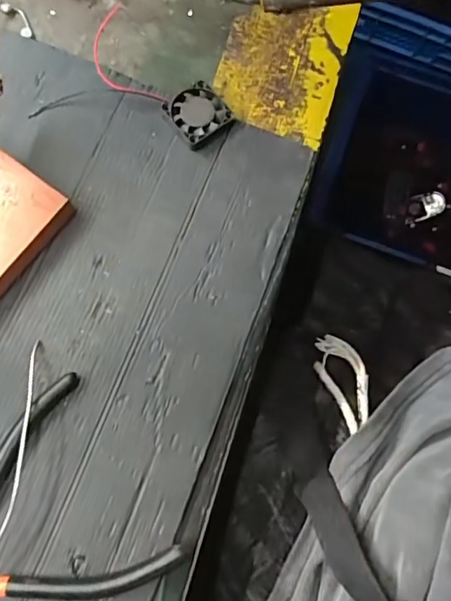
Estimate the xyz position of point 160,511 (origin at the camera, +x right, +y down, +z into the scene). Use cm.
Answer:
(-3.9, 12.1, 32.7)

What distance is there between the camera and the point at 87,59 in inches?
14.75

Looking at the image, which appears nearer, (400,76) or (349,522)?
(349,522)

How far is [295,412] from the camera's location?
0.427 meters

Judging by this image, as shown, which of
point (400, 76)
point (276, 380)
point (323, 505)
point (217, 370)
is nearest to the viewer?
point (217, 370)

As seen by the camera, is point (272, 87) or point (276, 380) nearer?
point (272, 87)

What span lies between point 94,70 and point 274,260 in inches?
7.56

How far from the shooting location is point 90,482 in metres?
0.332

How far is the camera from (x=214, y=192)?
1.182 ft

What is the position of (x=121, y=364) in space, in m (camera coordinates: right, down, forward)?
(-0.067, 0.040, 0.343)

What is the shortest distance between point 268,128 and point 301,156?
0.107ft

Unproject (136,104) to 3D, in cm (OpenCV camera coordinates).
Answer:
(-6.5, -14.2, 36.5)

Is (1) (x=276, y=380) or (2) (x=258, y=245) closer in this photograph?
(2) (x=258, y=245)

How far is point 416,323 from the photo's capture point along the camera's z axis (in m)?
0.497

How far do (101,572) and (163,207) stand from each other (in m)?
0.223

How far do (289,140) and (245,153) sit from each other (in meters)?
0.034

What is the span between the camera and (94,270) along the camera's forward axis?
35.0 centimetres

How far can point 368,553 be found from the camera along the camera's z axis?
0.357m

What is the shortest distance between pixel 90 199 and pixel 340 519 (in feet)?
0.886

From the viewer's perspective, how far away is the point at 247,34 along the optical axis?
387 mm

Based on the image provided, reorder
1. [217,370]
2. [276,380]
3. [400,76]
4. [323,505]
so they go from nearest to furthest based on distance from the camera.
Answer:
[217,370], [323,505], [276,380], [400,76]

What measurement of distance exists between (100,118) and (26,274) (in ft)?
0.402

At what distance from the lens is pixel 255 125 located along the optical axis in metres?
0.375
